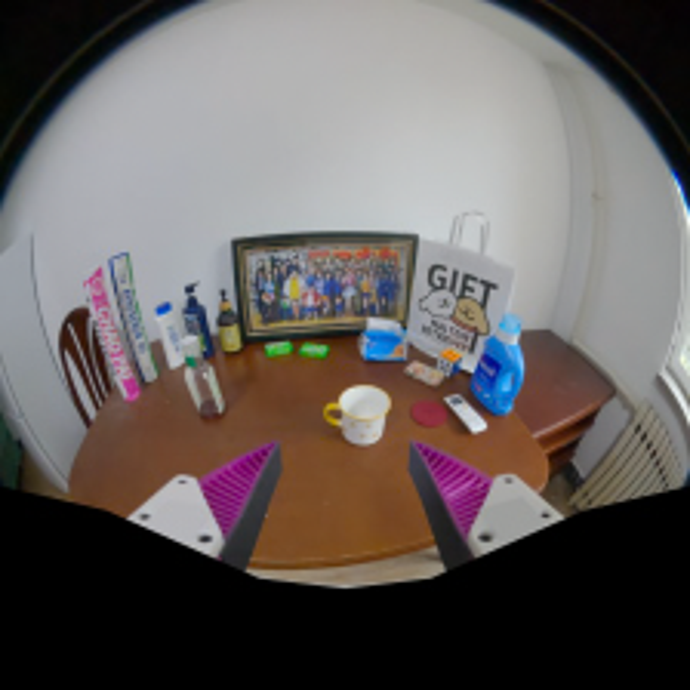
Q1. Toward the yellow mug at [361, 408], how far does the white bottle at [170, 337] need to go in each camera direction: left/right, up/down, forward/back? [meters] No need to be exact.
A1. Right 0.55 meters, then down 0.15 meters, then back 0.12 meters.

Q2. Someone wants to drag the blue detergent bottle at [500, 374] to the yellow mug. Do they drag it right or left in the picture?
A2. Left.

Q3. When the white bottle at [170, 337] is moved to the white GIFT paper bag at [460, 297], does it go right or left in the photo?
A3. Right.

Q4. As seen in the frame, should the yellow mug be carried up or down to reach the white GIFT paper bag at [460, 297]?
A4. Up.

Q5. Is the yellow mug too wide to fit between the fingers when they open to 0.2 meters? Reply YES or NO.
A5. NO.

